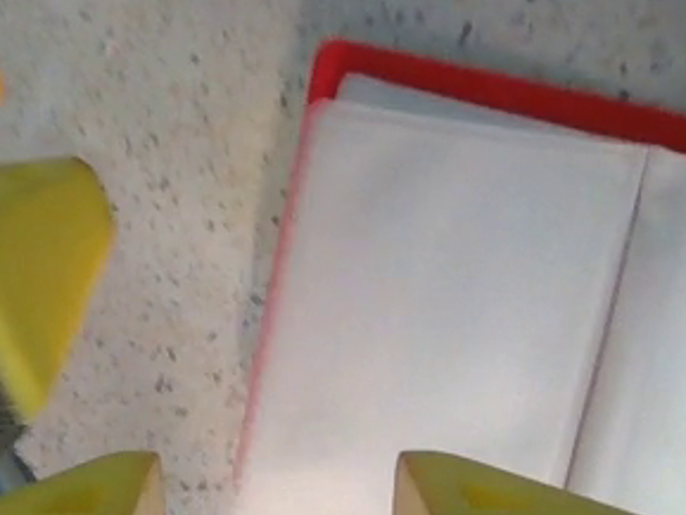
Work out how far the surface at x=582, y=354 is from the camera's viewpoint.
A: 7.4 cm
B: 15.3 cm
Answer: B
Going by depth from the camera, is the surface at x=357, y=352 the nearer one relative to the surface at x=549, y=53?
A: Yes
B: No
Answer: B
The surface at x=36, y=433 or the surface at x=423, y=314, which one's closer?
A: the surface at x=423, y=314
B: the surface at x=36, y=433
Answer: A
